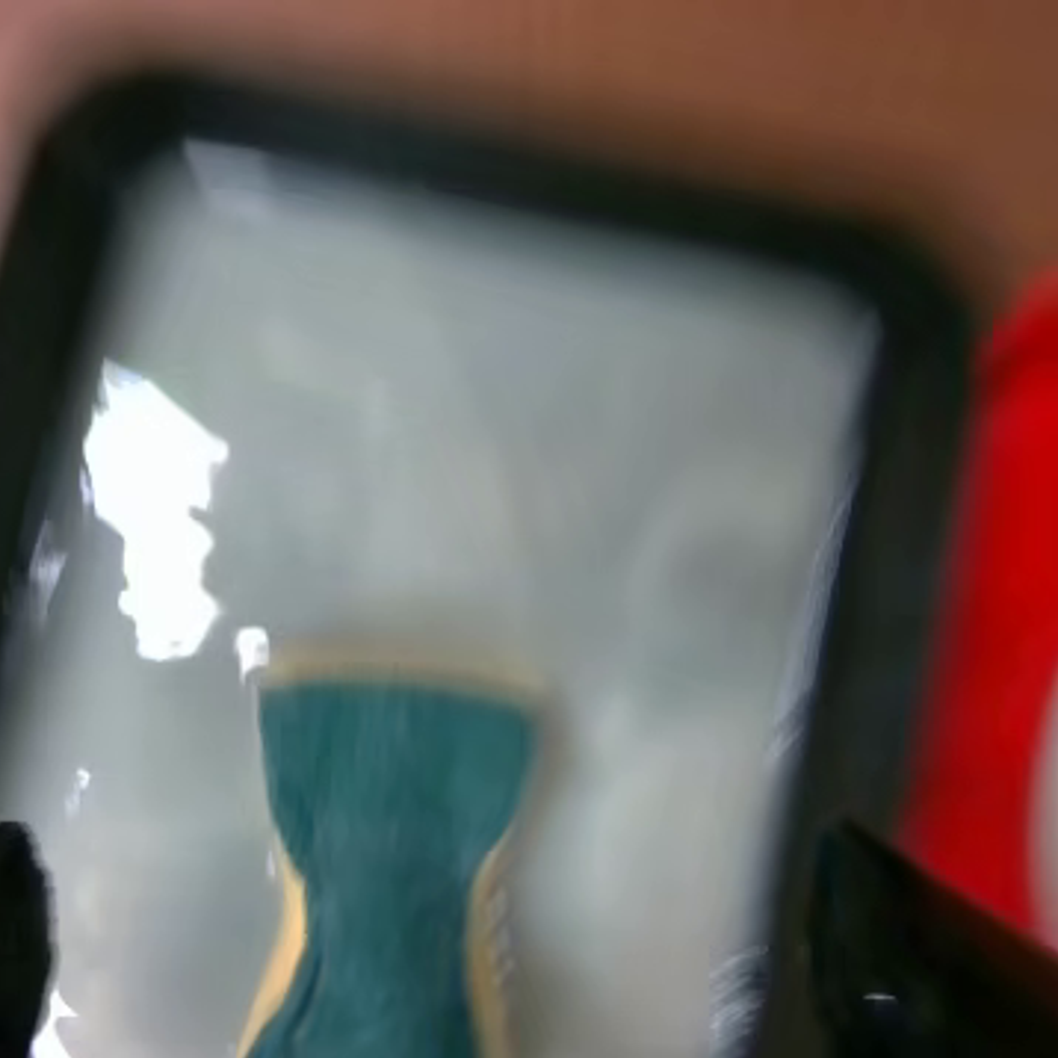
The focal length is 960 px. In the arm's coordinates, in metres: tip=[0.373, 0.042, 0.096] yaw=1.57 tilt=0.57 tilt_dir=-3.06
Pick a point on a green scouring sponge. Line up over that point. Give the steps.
Green scouring sponge: at (397, 740)
Going straight down, the gripper lands at: (443, 767)
Offset right in the picture ≈ -0.009 m
Offset up in the picture ≈ 0.005 m
Picture right, in the arm's axes = (cos(yaw), sin(yaw)) = (cos(1.57), sin(1.57)) = (0.001, 1.000)
Picture up, in the arm's axes = (-sin(yaw), cos(yaw)) = (-1.000, 0.001)
Move = offset right × picture right + offset up × picture up = -0.009 × (0.001, 1.000) + 0.005 × (-1.000, 0.001) = (-0.005, -0.009) m
New position = tip + move = (0.373, 0.042) + (-0.005, -0.009) = (0.368, 0.033) m
Length of the move = √((-0.005)² + (-0.009)²) = 0.010 m
Lined up to begin with (within 0.02 m)? 0.010 < 0.02, so yes
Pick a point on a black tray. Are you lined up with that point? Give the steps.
Black tray: at (134, 116)
Going straight down, the gripper lands at: (443, 767)
Offset right in the picture ≈ -0.067 m
Offset up in the picture ≈ 0.132 m
Picture right, in the arm's axes = (cos(yaw), sin(yaw)) = (cos(1.57), sin(1.57)) = (0.001, 1.000)
Picture up, in the arm's axes = (-sin(yaw), cos(yaw)) = (-1.000, 0.001)
Move = offset right × picture right + offset up × picture up = -0.067 × (0.001, 1.000) + 0.132 × (-1.000, 0.001) = (-0.132, -0.067) m
New position = tip + move = (0.373, 0.042) + (-0.132, -0.067) = (0.241, -0.025) m
Length of the move = √((-0.132)² + (-0.067)²) = 0.148 m
Lined up (within 0.02 m)? 0.148 ≥ 0.02, so no
